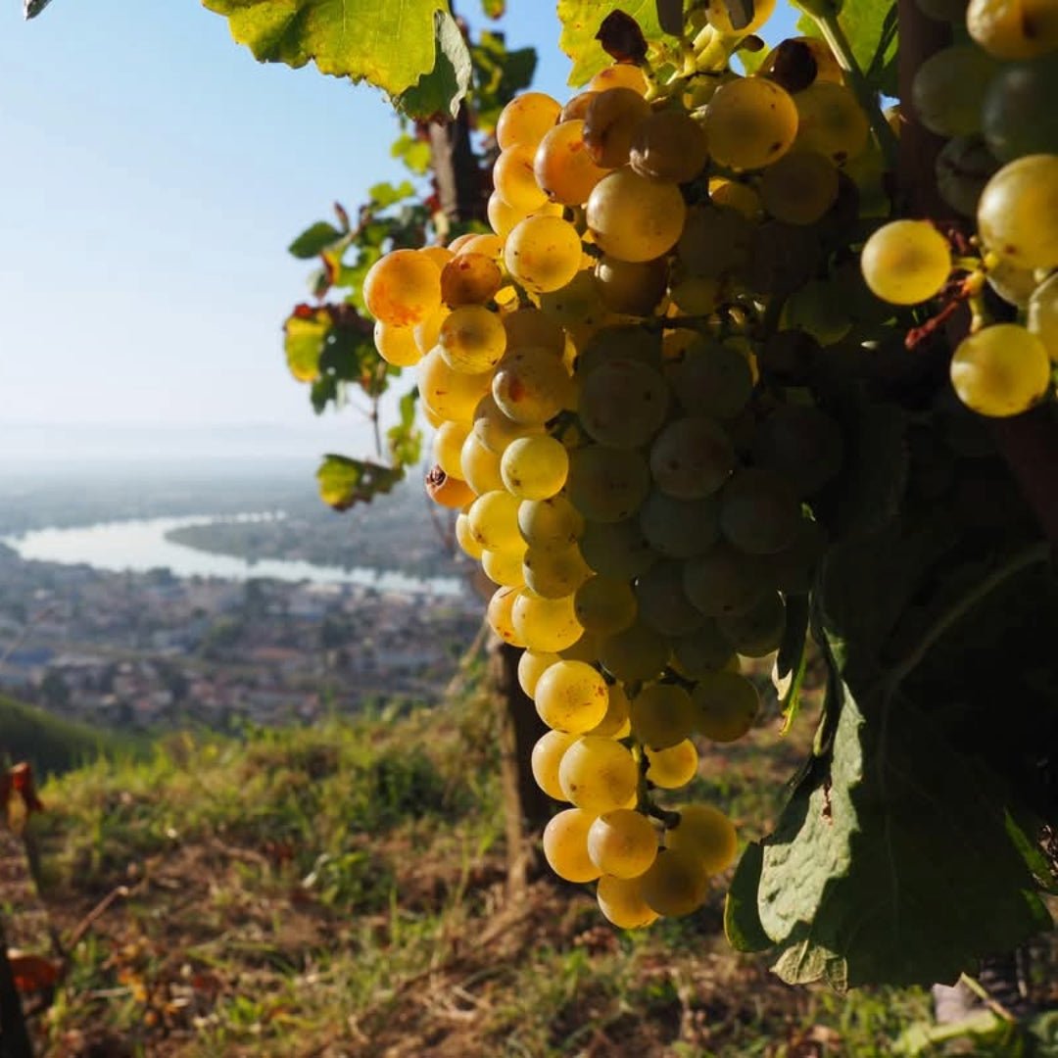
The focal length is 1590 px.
The breadth of the green grape at pixel (1001, 370) is about 1.4 centimeters.
For the yellow grape at pixel (750, 122), the width is 1.6 centimeters.
As the crow flies, the yellow grape at pixel (750, 122) to the grape cluster at pixel (636, 428) is 5.5 centimeters.
The length of the grape cluster at pixel (636, 428) is about 16.9 centimeters.
Measured across, the grape cluster at pixel (636, 428) comes to 7.5 centimeters.
